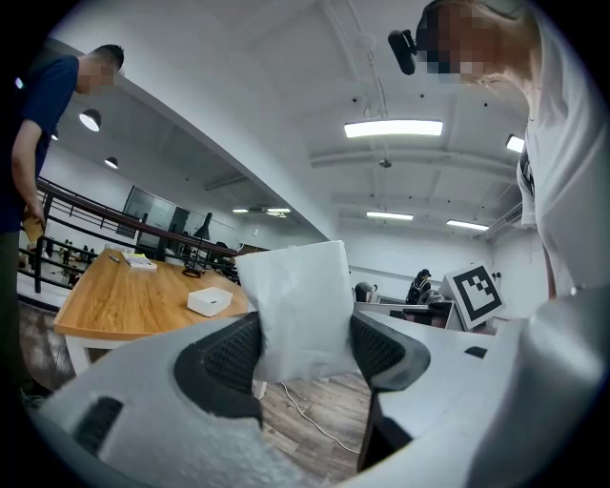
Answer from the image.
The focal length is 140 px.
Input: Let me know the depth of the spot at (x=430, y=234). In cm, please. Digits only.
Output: 393.0
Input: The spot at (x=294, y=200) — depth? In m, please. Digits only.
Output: 2.913
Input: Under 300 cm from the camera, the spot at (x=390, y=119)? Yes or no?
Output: Yes
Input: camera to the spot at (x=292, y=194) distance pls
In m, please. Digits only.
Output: 2.807
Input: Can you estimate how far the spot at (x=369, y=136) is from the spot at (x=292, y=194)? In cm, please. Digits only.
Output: 185.8
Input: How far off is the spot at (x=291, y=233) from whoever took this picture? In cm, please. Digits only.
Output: 641.9
